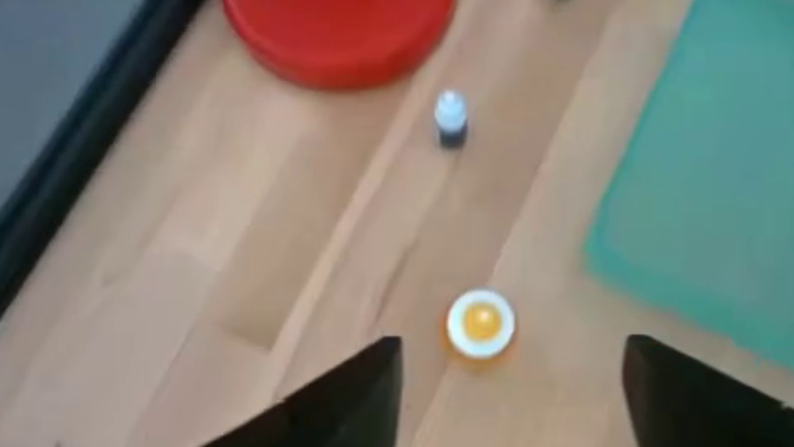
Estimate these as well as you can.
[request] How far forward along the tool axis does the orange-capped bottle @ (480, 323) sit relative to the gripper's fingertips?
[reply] 17.5 cm forward.
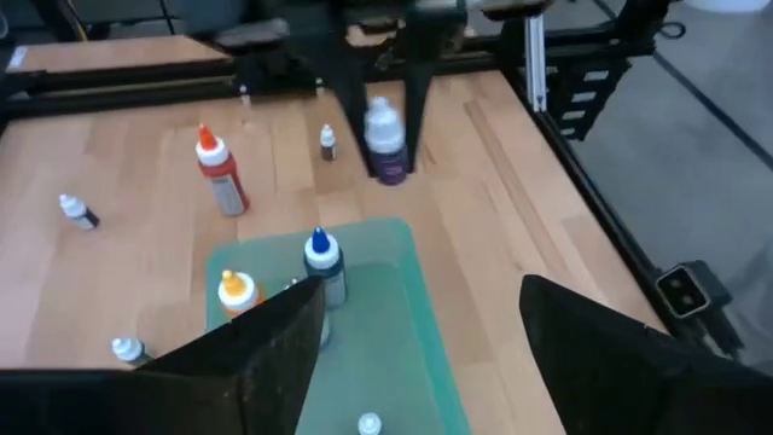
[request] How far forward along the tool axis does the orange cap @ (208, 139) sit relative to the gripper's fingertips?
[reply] 28.3 cm forward.
